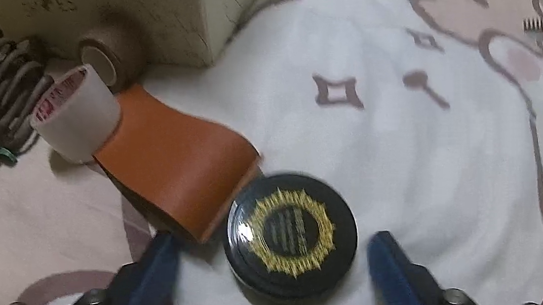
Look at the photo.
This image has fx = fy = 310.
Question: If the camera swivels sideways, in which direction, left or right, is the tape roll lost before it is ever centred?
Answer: right

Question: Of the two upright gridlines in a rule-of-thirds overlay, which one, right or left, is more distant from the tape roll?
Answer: right

